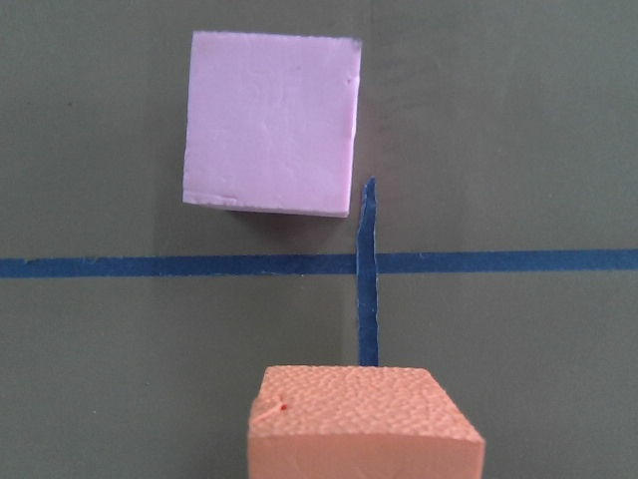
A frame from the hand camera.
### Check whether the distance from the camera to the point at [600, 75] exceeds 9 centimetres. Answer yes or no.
yes

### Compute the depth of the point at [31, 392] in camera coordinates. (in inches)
Close to 8.9 inches.

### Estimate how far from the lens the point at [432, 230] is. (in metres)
I'd estimate 0.220 metres.

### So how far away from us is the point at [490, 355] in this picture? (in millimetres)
About 220 millimetres.

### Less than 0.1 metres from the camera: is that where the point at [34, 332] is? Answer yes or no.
no

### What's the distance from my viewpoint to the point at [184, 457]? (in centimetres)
It's 22.5 centimetres away.

